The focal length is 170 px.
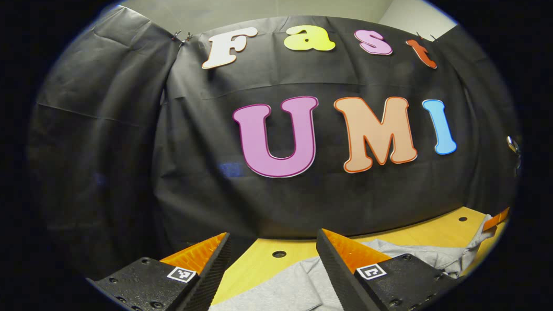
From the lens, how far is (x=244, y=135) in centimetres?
62.0

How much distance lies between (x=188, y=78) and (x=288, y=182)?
720 millimetres

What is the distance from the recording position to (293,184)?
1.938ft

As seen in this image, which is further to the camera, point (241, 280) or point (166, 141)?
point (166, 141)

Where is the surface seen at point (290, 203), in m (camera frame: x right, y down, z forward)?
(0.052, 0.200, 0.596)

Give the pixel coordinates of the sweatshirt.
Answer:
[273, 302]

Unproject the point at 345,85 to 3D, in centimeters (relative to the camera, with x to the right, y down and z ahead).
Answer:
(28.0, -31.9, 58.3)

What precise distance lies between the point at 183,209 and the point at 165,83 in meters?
0.699

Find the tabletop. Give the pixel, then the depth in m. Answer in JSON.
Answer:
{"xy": [279, 254], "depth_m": 0.509}

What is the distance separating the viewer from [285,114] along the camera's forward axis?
604 mm

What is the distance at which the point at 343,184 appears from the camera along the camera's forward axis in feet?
1.837

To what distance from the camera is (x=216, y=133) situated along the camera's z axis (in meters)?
0.637

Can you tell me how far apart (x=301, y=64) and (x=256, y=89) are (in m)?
0.235

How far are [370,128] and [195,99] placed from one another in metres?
0.734

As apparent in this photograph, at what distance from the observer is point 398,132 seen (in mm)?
523

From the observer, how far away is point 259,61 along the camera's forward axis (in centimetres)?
64.9

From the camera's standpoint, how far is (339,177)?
22.09 inches

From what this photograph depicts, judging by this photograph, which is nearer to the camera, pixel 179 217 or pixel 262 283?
pixel 262 283

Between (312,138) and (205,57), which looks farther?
(205,57)
